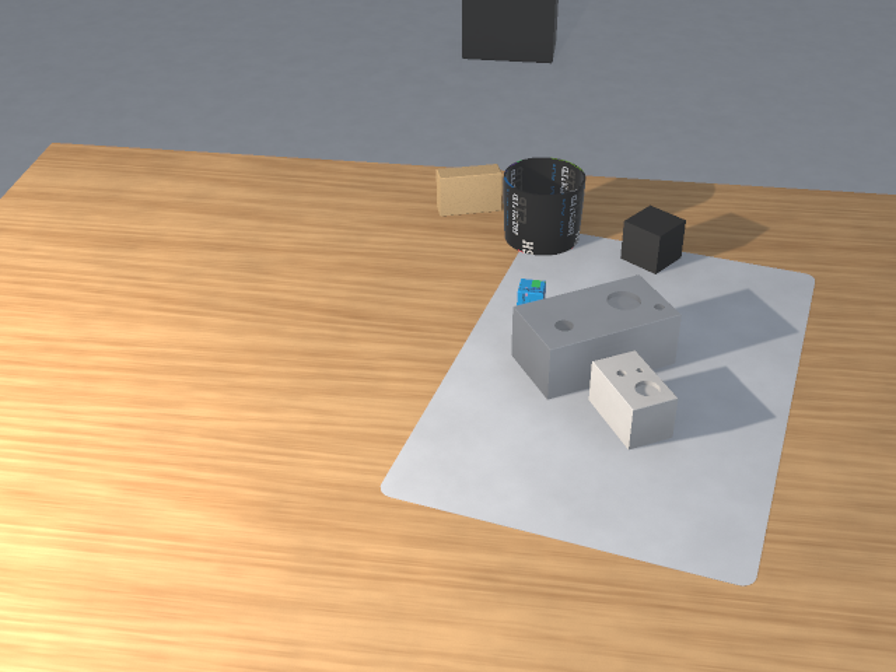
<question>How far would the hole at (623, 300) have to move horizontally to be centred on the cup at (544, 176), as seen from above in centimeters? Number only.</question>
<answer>20.1</answer>
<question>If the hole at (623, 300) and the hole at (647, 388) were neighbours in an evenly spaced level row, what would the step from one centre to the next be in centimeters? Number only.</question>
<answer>10.7</answer>
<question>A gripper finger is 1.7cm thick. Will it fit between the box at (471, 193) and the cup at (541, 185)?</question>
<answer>yes</answer>
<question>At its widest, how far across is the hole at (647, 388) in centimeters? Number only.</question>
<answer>2.0</answer>
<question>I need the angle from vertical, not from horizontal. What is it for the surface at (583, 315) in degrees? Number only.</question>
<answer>90</answer>
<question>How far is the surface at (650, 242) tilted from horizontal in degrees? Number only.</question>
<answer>90</answer>
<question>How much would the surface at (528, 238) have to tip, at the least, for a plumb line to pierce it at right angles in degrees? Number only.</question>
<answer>87</answer>
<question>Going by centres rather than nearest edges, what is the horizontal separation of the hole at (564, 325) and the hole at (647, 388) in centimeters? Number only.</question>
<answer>9.2</answer>
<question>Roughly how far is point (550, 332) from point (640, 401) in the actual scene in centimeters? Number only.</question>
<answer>10.0</answer>
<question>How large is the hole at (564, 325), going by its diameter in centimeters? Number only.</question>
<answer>1.6</answer>
